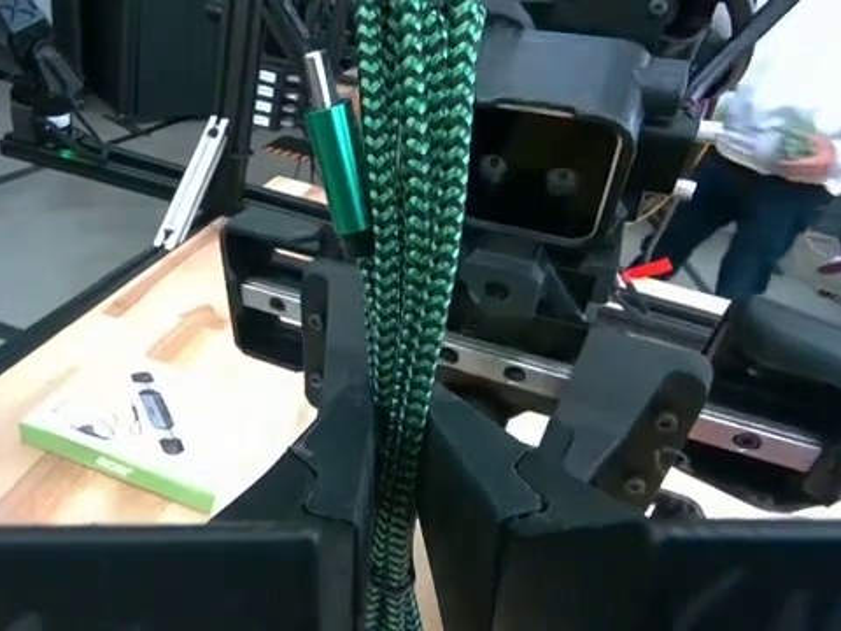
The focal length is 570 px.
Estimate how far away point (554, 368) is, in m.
0.164
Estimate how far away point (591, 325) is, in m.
0.161
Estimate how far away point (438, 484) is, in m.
0.083
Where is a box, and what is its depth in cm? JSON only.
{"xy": [127, 421], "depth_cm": 31.9}
